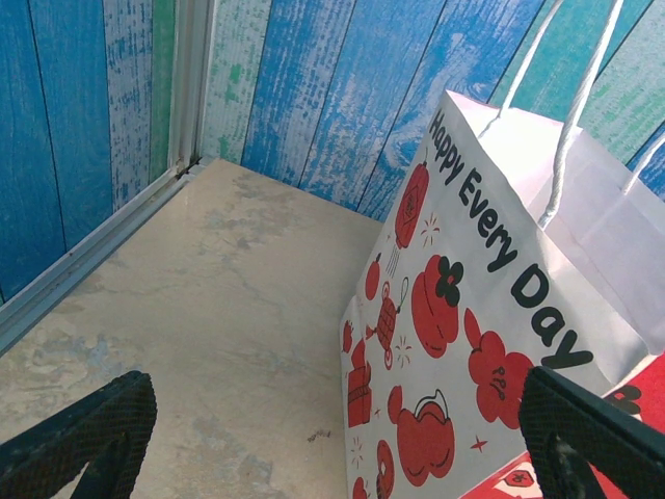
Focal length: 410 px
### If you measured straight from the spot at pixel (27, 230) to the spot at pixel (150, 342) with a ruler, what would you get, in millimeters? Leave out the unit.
163

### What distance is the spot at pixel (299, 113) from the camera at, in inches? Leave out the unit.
21.8

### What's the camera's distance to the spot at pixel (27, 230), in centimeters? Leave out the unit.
38.0

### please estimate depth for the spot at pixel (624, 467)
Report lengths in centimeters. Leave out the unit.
6.2

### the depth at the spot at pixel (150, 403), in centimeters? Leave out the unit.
9.5

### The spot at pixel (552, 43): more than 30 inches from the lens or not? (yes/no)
no

